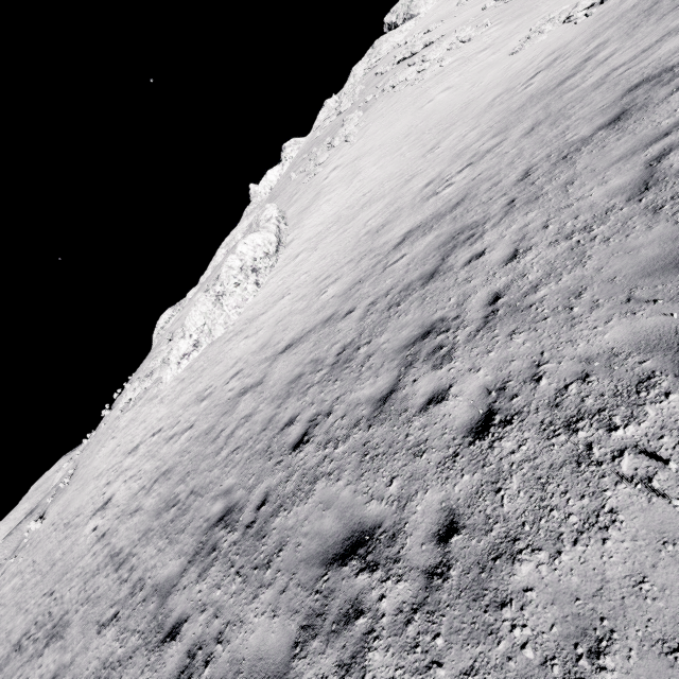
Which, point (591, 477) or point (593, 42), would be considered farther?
point (593, 42)

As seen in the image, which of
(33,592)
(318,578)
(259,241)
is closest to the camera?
(318,578)

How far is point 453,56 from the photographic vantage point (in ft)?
86.6

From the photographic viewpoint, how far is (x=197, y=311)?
20734 millimetres

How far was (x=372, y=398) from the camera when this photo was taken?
6.51 meters

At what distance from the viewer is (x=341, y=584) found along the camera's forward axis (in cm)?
404

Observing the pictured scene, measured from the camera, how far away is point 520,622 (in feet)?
8.79

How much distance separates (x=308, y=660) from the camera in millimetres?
3646

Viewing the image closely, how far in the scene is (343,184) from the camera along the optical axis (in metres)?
23.6

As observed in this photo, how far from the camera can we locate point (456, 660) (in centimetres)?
277

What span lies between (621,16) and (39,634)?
31.4 meters

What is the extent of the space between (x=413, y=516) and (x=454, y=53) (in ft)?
113

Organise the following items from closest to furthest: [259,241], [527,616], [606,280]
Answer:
[527,616] → [606,280] → [259,241]

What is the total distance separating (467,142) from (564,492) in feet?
54.3

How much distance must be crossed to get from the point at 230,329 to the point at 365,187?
38.7 ft

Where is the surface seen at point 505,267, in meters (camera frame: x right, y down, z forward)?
(3.29, -1.42, 6.72)

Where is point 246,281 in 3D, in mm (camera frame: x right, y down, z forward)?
(-5648, -3518, 20656)

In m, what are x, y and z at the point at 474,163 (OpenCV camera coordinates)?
(5.20, -6.75, 13.05)

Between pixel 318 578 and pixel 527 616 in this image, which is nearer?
pixel 527 616

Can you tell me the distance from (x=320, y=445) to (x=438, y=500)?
305cm

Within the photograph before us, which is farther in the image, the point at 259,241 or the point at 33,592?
the point at 259,241

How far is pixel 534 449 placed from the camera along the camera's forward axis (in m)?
3.63

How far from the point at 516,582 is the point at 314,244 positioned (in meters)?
18.9
